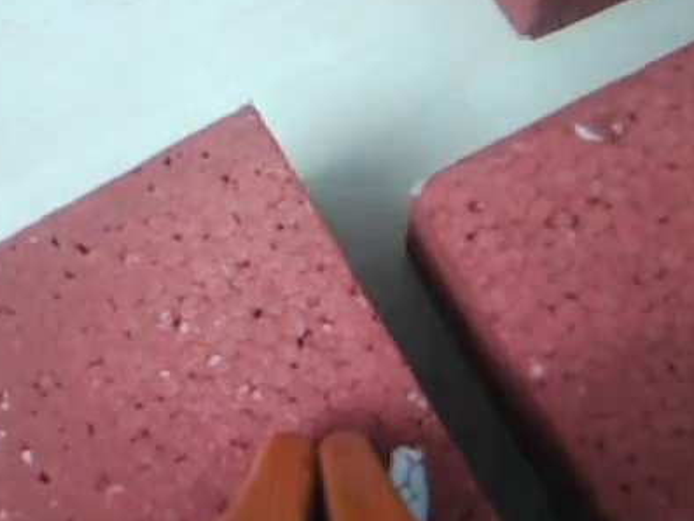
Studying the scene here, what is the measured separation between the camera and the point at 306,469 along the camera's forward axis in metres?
0.103

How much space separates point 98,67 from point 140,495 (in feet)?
0.351

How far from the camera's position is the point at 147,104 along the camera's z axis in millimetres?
195

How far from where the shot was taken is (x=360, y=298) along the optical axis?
137 mm

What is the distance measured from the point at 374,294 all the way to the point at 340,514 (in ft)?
0.312

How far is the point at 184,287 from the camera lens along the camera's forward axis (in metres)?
0.138

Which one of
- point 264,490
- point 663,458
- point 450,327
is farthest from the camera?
point 450,327

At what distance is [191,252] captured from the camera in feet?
0.458

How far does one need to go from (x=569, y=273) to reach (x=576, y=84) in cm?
7.1

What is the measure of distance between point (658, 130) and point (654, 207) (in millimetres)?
13

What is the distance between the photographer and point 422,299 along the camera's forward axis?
184mm

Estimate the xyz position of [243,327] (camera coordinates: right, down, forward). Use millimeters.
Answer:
(-17, 11, 137)

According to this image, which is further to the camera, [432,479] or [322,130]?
[322,130]

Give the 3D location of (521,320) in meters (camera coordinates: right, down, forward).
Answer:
(0.027, 0.009, 0.136)

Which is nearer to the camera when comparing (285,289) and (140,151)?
(285,289)

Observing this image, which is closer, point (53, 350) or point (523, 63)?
point (53, 350)

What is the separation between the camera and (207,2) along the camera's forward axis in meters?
0.200

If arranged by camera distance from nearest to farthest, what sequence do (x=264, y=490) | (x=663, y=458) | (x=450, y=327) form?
(x=264, y=490) < (x=663, y=458) < (x=450, y=327)

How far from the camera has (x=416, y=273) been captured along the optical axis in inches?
7.18

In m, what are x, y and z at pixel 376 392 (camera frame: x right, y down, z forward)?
(0.005, 0.021, 0.134)

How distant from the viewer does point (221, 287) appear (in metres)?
0.138

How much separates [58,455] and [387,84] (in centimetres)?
10.8

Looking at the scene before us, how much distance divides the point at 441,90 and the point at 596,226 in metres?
0.067
